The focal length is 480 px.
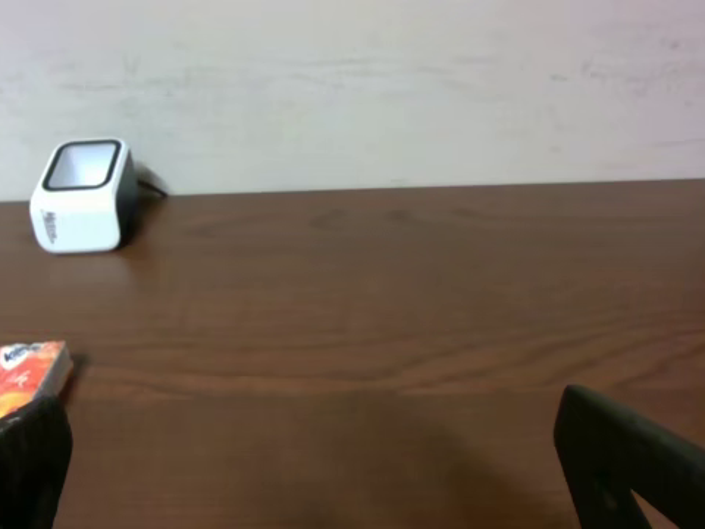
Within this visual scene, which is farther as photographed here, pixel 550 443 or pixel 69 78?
pixel 69 78

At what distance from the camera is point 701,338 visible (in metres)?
0.375

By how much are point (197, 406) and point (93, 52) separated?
1.419 ft

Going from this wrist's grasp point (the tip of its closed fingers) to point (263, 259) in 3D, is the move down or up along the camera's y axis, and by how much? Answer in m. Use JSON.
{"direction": "up", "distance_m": 0.040}

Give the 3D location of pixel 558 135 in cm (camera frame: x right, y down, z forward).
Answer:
(24.8, -15.6, 60.4)

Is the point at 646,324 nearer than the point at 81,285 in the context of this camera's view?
Yes

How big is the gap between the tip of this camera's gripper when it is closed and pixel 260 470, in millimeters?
197

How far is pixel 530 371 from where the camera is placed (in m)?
0.343

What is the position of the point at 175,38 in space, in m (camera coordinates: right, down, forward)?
(-0.197, -0.250, 0.508)

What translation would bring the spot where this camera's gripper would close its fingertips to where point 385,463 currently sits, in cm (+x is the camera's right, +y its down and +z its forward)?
(2.8, 7.9, 18.1)

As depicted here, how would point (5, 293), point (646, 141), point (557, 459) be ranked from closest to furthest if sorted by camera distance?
point (557, 459) < point (5, 293) < point (646, 141)

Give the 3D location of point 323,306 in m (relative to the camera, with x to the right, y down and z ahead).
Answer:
(-0.025, 0.035, 0.402)

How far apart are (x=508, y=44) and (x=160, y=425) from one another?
51.9 centimetres

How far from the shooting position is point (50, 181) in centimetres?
46.3

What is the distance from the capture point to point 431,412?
1.014 ft

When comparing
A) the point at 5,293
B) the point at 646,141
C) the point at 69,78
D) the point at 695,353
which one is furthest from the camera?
the point at 646,141

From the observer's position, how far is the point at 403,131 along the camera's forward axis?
0.585 m

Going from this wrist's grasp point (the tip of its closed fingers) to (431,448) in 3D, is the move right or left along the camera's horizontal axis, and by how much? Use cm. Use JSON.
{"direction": "right", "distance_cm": 5.5}

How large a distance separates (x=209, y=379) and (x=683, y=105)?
618 mm

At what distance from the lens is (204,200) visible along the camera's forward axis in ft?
1.926

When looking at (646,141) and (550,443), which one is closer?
(550,443)

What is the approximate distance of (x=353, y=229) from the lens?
521 mm

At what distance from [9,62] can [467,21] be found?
517 millimetres

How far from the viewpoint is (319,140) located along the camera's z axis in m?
0.582

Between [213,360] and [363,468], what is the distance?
137 mm

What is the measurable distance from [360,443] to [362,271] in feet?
0.625

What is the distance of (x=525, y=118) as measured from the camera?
58.8 centimetres
